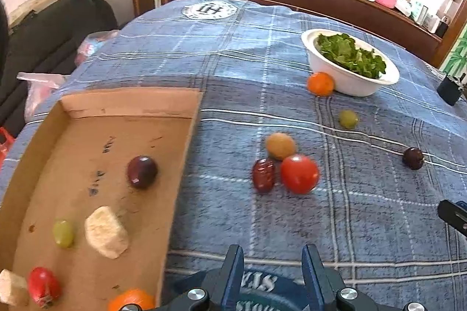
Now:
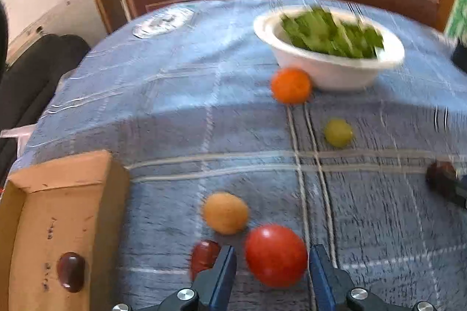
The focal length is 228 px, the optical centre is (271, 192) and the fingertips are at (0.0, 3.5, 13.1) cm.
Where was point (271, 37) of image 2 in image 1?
[312, 47]
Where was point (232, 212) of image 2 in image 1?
[287, 146]
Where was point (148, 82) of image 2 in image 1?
[206, 55]
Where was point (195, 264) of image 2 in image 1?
[256, 174]
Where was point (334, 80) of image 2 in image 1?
[348, 86]
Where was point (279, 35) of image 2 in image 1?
[316, 47]
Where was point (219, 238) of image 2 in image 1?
[273, 161]
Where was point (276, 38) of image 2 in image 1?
[315, 49]
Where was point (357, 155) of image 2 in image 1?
[358, 135]
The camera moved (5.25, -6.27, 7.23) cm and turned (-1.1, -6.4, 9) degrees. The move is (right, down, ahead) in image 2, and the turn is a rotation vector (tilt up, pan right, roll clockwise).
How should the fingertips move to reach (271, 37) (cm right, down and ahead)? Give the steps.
Same point in image 1: (312, 47)
Lens distortion: too large to triangulate
Estimated depth ≈ 17.2 cm
Right of the camera ≈ -0.1 cm
Down from the camera ≈ -14.0 cm
From the fingertips = (right, down, depth) - fingertips = (-0.1, -14.0, 17.2) - (0.0, 3.5, 13.1) = (-0.1, -17.5, 4.1) cm
Is that point where the fingertips would close? no
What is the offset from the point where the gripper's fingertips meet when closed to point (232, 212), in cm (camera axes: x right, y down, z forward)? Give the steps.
Same point in image 1: (287, 146)
Lens distortion: small
Corrected for the turn = (287, 146) rotated by (1.1, 6.4, -9) degrees = (305, 137)
Disparity in y = 137 - 212 = -75 px
Pixels from centre = 137 - 192 = -55 px
Depth = (focal length · move down - pixels from centre · move ahead) / disparity = (228 · (-6.27) - (-55) · 7.23) / (-75) = (-1429.56 - (-397.65)) / (-75) = -1031.91 / (-75) = 13.8 cm
Right of the camera = (x - centre x) · depth / focal length = (232 - 271) · 13.8 / 228 = -2.4 cm
Down from the camera = (y - centre y) · depth / focal length = (212 - 192) · 13.8 / 228 = 1.2 cm
From the fingertips = (right, down, depth) - fingertips = (-2.4, 1.2, 13.8) - (0.0, 3.5, 13.1) = (-2.4, -2.3, 0.7) cm
Is that point where the fingertips would close? no
